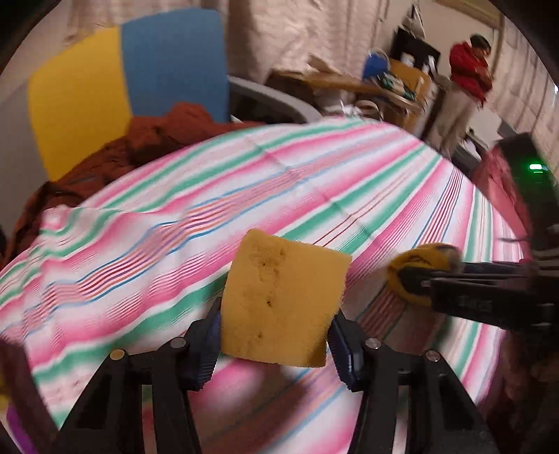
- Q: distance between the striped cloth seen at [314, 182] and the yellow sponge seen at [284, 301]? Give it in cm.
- 19.3 centimeters
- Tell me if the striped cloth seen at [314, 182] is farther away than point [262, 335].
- Yes
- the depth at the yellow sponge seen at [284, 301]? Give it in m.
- 0.099 meters
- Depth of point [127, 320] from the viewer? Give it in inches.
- 5.4 inches
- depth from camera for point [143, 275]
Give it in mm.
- 163 millimeters
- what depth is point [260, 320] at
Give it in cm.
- 9.6 centimeters
